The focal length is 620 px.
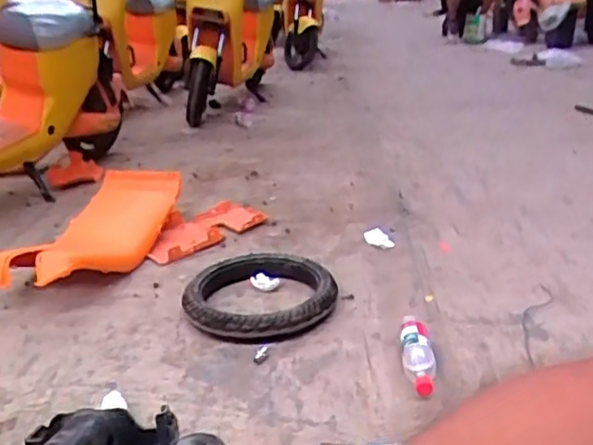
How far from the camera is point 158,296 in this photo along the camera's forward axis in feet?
5.267

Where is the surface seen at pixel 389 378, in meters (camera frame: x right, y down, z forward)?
(0.182, 0.306, 1.215)

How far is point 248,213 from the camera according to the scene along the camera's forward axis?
212.5 cm

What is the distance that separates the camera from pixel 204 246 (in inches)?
75.06

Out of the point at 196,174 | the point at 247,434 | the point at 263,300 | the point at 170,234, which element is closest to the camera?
the point at 247,434

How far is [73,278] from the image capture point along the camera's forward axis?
1.547 meters

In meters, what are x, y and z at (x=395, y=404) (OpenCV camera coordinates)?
(0.180, 0.333, 1.136)

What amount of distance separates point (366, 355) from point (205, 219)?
35.56 inches

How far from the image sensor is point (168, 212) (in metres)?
2.003

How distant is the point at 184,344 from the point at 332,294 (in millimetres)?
361

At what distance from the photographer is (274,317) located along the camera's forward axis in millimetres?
1350

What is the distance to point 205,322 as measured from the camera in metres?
1.357

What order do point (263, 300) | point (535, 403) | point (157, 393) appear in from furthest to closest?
point (263, 300)
point (157, 393)
point (535, 403)

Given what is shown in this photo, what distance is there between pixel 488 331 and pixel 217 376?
0.609 m

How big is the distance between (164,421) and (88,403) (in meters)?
0.852

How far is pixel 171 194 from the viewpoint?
1.972 m

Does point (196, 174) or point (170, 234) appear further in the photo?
point (196, 174)

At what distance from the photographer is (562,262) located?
1.662 m

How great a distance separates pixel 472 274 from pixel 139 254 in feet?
3.221

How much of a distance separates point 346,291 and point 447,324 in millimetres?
328

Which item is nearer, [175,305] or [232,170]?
[175,305]

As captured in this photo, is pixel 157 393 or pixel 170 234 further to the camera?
pixel 170 234

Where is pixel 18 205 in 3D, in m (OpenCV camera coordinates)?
(-1.008, -0.063, 2.254)
